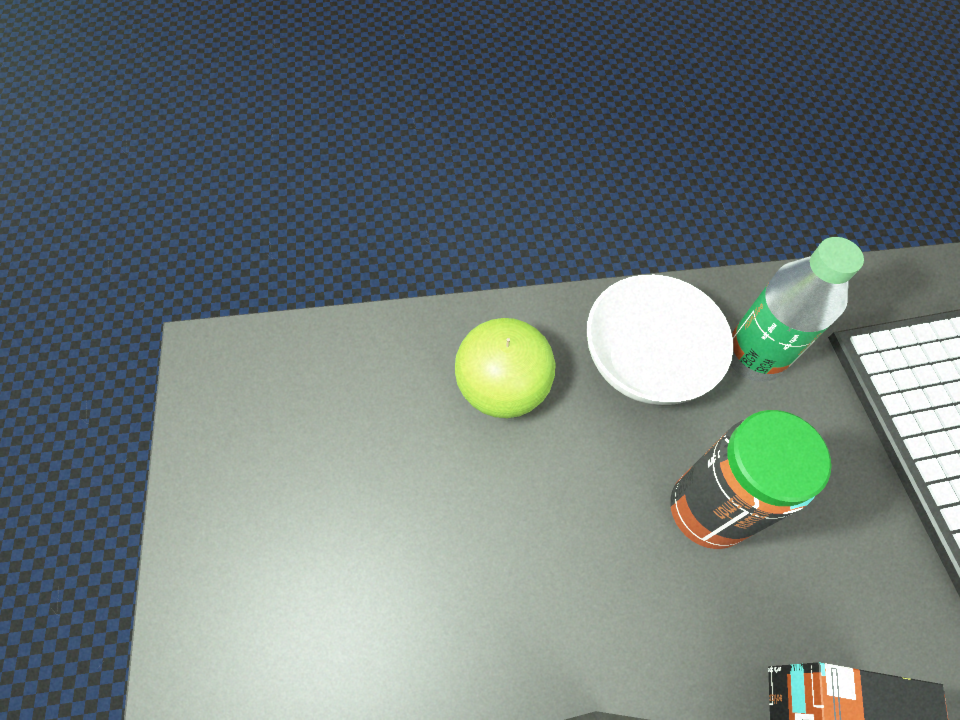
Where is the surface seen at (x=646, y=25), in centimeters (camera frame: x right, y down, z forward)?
(52.2, -104.9, 204.3)

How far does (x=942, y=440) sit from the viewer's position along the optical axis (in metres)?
0.52

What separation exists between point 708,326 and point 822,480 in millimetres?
196

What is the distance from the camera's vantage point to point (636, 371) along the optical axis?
556 mm

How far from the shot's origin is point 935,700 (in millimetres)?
383

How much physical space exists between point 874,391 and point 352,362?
1.437 feet

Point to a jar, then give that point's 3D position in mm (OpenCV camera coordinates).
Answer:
[751, 479], at (158, 70, 380)

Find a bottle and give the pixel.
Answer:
(794, 310)

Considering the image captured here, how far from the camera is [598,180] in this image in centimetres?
175.1

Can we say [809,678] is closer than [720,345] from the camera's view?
Yes

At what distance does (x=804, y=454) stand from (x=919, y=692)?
15.5 centimetres

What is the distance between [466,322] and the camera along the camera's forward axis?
0.58 meters

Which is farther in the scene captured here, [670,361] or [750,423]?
[670,361]

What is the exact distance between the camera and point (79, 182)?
67.45 inches

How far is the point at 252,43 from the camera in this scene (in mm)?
1970

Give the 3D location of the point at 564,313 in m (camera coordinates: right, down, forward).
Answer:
(0.076, -0.042, 0.586)

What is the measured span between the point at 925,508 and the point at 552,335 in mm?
318

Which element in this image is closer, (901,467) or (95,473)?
(901,467)

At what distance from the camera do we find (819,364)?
0.57m
